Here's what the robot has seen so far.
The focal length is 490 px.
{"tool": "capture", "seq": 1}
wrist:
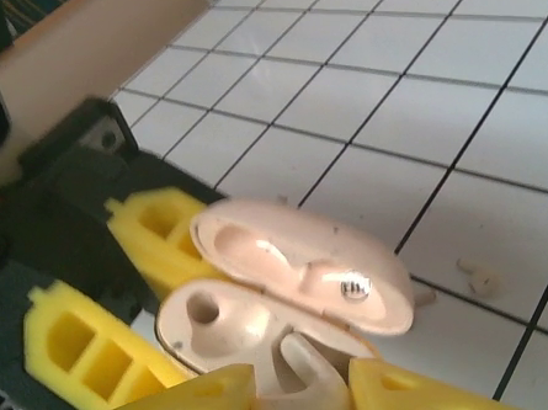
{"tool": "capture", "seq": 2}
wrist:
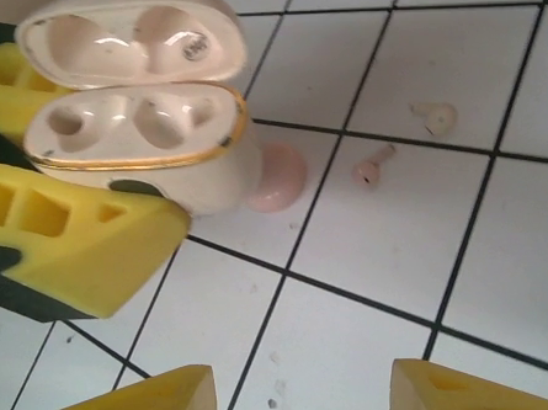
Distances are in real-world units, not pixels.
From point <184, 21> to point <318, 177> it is 8.7 inches.
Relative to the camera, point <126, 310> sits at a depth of 14.6 inches.
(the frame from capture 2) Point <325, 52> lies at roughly 14.2 inches from the camera.
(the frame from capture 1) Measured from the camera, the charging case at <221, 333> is 4.3 inches away.
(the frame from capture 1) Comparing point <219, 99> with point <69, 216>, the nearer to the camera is point <69, 216>.
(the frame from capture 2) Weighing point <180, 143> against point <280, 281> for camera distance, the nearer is point <180, 143>.
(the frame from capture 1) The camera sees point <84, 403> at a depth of 4.1 inches.
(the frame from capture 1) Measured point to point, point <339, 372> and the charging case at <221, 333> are 1.1 inches apart.
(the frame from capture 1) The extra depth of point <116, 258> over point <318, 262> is 1.5 inches.
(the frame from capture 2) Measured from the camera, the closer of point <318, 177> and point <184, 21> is point <184, 21>.
